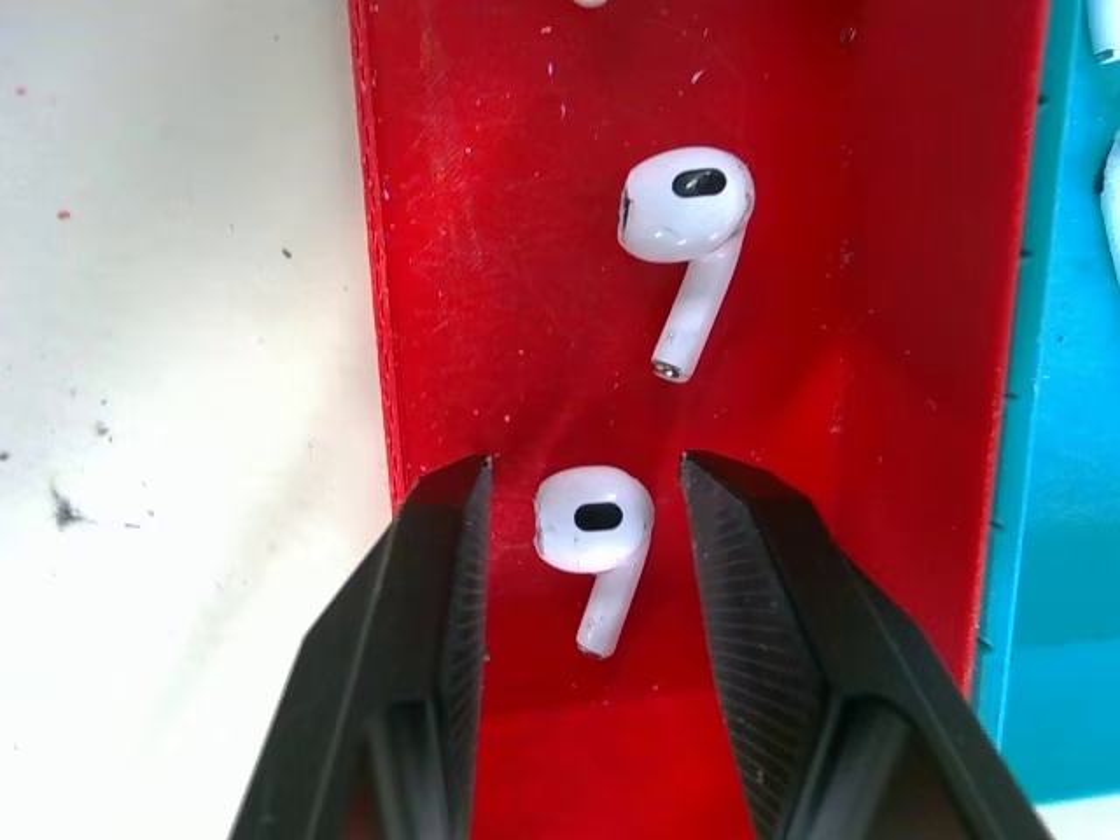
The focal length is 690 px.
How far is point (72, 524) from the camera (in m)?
0.12
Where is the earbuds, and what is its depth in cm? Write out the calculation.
Pixel: (592, 520)
Edge pixels: (594, 466), (594, 657)
Size in the image = 657 - 466 = 191 px
Physical size ≈ 3.3 cm
Depth = focal length · physical size / size in the image = 690 · 3.3 / 191 = 11.9 cm
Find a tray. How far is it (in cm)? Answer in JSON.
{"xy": [492, 261], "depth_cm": 11.3}
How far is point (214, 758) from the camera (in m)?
0.13
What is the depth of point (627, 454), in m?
0.12
